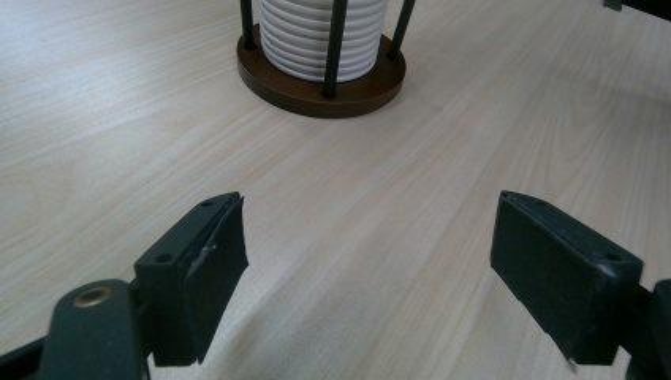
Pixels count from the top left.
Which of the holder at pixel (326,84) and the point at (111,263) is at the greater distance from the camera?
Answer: I'd go with the holder at pixel (326,84).
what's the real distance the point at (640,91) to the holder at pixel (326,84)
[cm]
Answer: It's about 28.1 centimetres.
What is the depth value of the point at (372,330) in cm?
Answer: Around 12.2 centimetres.
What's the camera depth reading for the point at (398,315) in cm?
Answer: About 12.7 centimetres.
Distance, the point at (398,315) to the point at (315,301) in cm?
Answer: approx 3.1 centimetres
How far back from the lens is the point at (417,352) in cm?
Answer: About 11.9 centimetres from the camera.
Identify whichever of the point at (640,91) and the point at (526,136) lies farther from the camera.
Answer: The point at (640,91), it's more distant.
